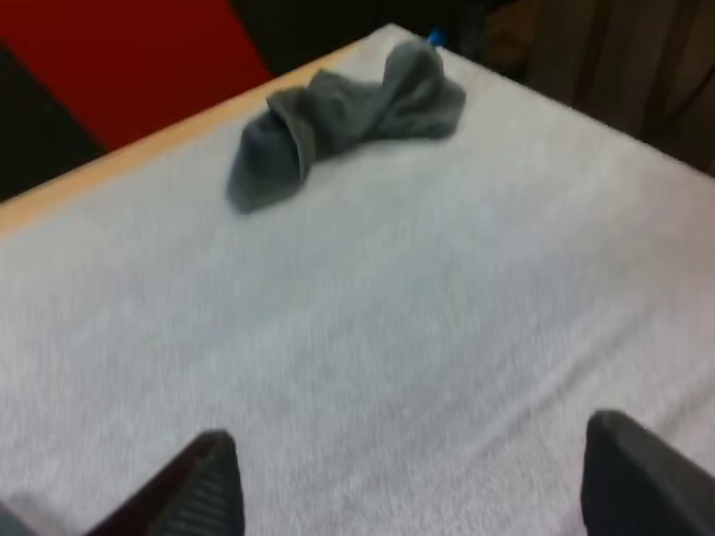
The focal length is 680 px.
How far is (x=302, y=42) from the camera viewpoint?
122.9cm

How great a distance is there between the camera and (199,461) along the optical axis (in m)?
0.089

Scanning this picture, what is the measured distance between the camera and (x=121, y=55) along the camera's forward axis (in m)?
0.999

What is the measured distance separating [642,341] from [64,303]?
16.92 inches

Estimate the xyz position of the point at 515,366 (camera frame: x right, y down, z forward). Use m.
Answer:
(0.101, 0.061, 0.481)

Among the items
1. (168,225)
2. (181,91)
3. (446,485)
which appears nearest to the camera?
(446,485)

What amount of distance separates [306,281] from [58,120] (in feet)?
2.147

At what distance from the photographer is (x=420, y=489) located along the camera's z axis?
0.422 m

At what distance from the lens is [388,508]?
414mm

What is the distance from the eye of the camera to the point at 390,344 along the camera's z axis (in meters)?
0.494

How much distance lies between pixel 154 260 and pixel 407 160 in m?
0.242

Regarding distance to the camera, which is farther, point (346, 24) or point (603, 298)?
point (346, 24)

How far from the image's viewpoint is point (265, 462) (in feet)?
1.420

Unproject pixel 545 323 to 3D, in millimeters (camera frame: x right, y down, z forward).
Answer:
(129, 32, 506)

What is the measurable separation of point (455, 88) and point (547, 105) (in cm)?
9.4

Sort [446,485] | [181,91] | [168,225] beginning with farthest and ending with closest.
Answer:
[181,91]
[168,225]
[446,485]

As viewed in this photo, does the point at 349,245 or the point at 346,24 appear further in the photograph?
the point at 346,24

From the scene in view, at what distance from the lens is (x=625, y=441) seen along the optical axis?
0.088m

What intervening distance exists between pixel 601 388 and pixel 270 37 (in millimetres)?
919

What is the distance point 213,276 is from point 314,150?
169mm

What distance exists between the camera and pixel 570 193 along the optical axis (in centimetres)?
59.9

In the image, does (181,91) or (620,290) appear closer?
(620,290)

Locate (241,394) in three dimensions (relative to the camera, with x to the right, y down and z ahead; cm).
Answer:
(-8.9, 7.8, 46.6)
